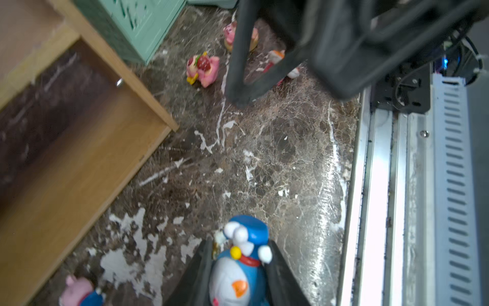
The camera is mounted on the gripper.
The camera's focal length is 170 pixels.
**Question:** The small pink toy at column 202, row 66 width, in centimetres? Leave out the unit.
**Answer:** 5.1

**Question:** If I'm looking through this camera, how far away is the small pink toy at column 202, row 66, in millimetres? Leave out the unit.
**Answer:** 265

